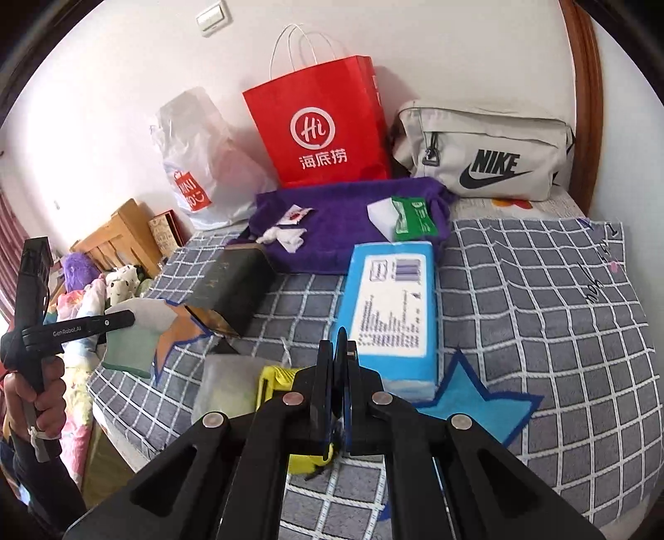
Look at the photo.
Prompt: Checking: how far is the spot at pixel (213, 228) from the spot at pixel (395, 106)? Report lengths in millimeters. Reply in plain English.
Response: The Euclidean distance from the spot at pixel (213, 228) to the spot at pixel (395, 106) measures 496 millimetres.

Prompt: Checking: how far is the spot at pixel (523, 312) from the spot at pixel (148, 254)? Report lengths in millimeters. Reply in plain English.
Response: The Euclidean distance from the spot at pixel (523, 312) to the spot at pixel (148, 254) measures 1164 millimetres.

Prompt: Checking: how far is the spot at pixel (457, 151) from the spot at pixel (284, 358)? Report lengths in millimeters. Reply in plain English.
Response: The Euclidean distance from the spot at pixel (457, 151) to the spot at pixel (284, 358) measures 410 millimetres.

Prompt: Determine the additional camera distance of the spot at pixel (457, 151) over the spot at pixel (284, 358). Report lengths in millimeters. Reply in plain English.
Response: The spot at pixel (457, 151) is farther from the camera than the spot at pixel (284, 358) by 76 millimetres.

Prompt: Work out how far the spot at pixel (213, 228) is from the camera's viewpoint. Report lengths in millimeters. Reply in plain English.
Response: The distance from the camera to the spot at pixel (213, 228) comes out to 557 millimetres.

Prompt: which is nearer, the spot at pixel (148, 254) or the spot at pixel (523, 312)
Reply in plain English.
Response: Comparing the spot at pixel (148, 254) and the spot at pixel (523, 312), the smaller distance from the camera belongs to the spot at pixel (523, 312).

